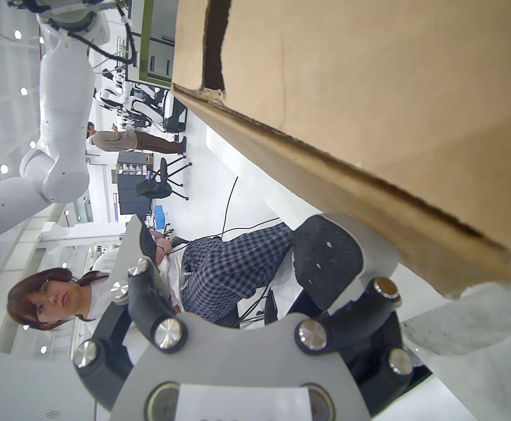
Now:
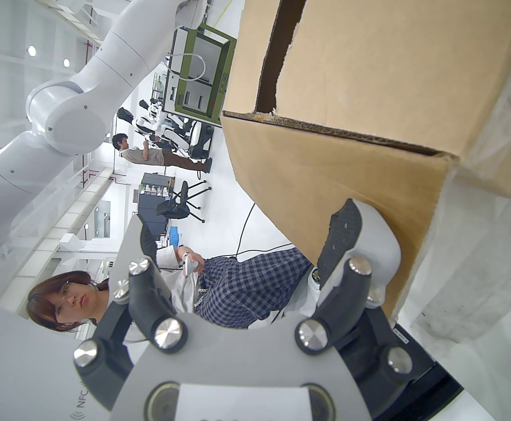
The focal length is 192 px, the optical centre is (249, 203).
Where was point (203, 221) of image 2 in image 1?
[187, 198]
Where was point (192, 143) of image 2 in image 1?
[166, 116]
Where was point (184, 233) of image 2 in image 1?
[169, 211]
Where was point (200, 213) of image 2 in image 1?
[183, 191]
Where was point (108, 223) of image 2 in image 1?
[89, 206]
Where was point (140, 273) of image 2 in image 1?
on the gripper
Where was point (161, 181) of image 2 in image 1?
[139, 159]
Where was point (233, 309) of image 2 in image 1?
[218, 291]
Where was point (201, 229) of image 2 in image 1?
[185, 207]
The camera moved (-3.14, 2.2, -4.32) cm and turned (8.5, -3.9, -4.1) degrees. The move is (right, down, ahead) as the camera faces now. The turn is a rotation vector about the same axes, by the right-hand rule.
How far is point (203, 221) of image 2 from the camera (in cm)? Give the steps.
In image 1: (187, 198)
Lens distortion: small
With the camera's turn undone = (187, 198) rotated by (-8.5, 3.9, 4.1) degrees = (200, 222)
Parallax in x = 200 - 203 = -3 px, too small to triangulate
Depth by eye: about 322.1 cm
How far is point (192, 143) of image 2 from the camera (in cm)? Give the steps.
In image 1: (166, 116)
Lens distortion: small
With the camera's turn undone = (166, 116) rotated by (-8.5, 3.9, 4.1) degrees = (190, 145)
Parallax in x = 190 - 192 = -2 px, too small to triangulate
Depth by eye: about 340.0 cm
